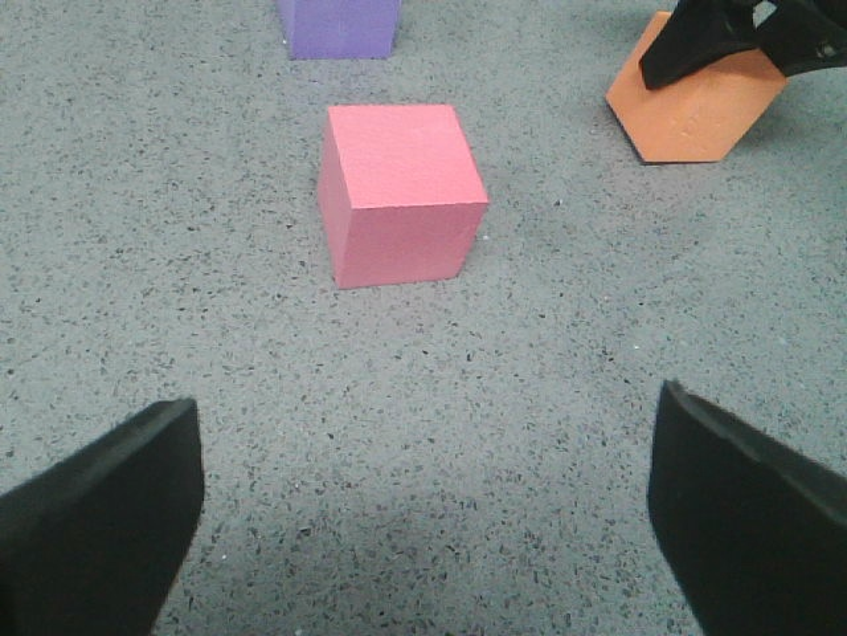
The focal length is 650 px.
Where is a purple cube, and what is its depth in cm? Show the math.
Position in the image: (339, 29)
Opposite edges: (286, 29), (395, 29)
Span in pixels = 395 - 286 = 109 px
Physical span ~ 6.3 cm
Distance from the camera = focal length * physical span / span in pixels = 650 * 6.3 / 109 = 37.6 cm
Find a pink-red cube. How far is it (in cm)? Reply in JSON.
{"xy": [401, 191], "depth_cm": 26.7}
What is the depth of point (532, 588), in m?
0.24
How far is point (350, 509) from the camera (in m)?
0.25
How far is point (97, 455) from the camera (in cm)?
7.8
